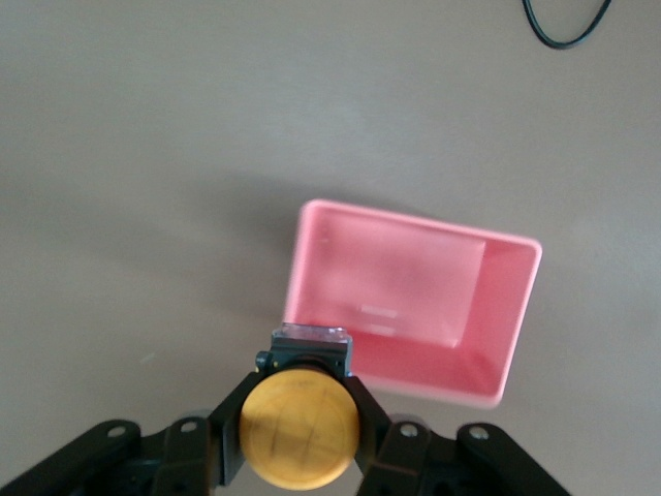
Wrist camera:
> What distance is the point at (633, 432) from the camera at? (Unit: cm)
Looking through the camera, the point at (633, 432) is about 33 cm away.
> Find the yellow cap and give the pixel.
(301, 431)
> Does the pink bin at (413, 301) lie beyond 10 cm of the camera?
yep
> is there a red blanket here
nope
